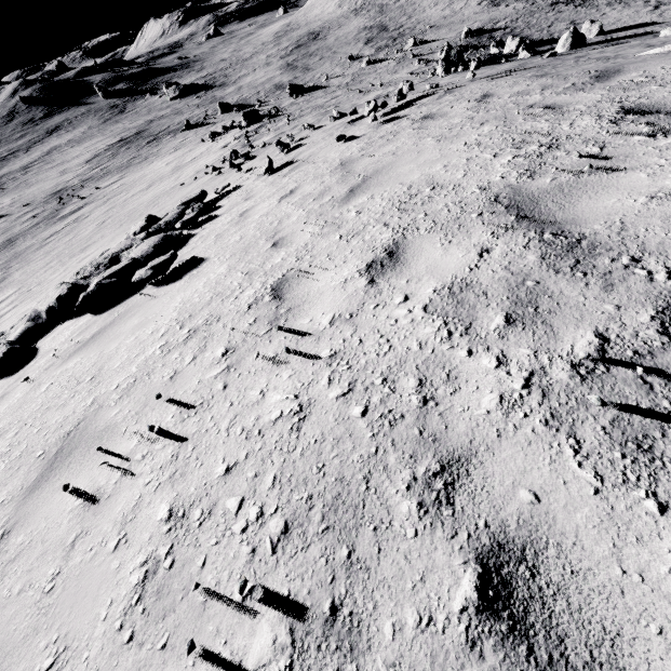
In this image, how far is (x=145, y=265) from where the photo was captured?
7386 millimetres

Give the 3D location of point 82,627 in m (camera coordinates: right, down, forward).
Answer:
(-1.08, 1.25, 1.47)

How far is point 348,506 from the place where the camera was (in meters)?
1.45

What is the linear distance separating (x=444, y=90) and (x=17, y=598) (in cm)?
1198

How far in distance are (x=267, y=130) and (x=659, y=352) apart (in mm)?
26161

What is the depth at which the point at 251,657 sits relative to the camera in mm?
1169

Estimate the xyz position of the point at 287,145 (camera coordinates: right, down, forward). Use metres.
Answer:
(-1.50, -6.02, 11.05)

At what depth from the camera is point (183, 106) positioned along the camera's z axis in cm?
5937

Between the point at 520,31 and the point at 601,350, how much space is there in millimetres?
50709

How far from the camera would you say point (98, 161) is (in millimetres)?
43534

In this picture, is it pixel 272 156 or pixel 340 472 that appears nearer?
pixel 340 472

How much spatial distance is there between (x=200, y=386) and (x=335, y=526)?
160cm

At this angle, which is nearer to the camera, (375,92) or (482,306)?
(482,306)

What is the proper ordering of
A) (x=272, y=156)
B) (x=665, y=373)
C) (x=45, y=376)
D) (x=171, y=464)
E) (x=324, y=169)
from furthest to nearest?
1. (x=272, y=156)
2. (x=324, y=169)
3. (x=45, y=376)
4. (x=171, y=464)
5. (x=665, y=373)

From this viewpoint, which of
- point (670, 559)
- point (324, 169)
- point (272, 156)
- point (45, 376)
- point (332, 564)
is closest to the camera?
point (670, 559)

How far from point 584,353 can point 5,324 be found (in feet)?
55.0

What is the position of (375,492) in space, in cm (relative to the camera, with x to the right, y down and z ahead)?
(17, 66, 145)

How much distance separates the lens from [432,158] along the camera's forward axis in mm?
4493

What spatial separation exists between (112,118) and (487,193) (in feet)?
301

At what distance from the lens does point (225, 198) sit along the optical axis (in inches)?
382

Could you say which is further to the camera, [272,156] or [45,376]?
[272,156]

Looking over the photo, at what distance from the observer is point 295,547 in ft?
4.57

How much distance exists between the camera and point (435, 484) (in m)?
1.39
